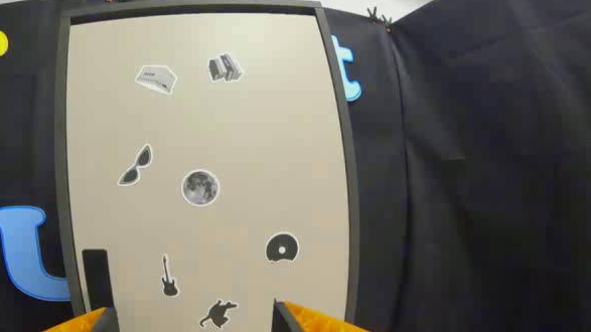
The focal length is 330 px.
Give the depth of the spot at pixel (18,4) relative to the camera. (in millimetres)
~638 mm
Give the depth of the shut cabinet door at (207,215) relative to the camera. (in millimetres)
~369 mm
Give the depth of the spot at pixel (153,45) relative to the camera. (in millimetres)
~366 mm
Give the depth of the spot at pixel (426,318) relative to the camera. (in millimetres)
~1023 mm
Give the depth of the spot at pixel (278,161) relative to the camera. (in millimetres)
~403 mm
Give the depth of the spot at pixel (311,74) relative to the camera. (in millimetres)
~431 mm
